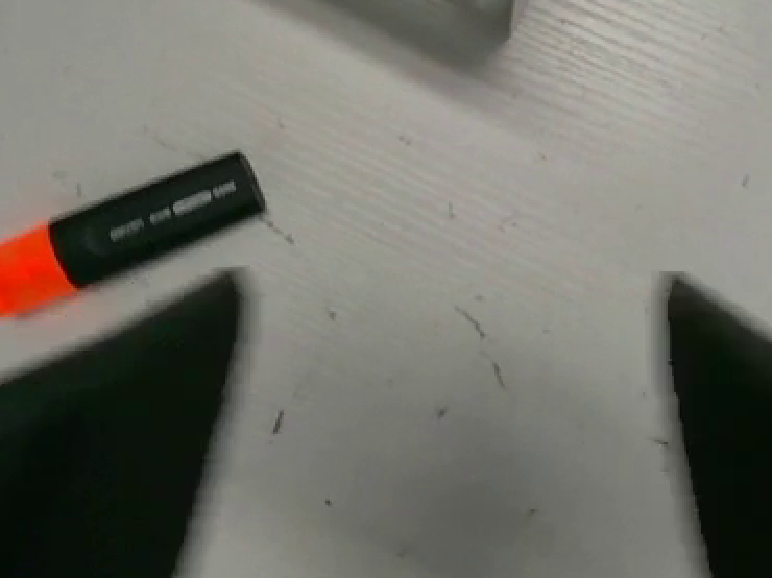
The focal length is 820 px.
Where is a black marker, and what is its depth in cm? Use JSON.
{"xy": [46, 266], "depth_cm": 28.8}
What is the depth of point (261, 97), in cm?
30.0
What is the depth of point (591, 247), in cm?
30.2
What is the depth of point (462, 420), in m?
0.305
